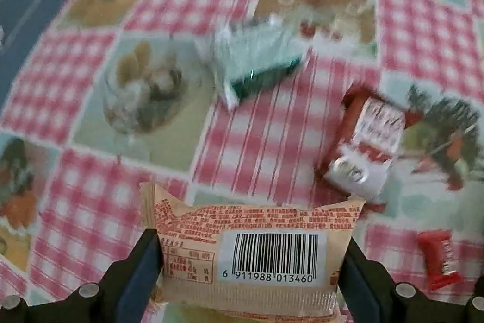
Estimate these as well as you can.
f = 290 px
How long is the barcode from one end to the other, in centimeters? about 3.1 centimetres
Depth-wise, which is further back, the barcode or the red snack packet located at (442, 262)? the red snack packet
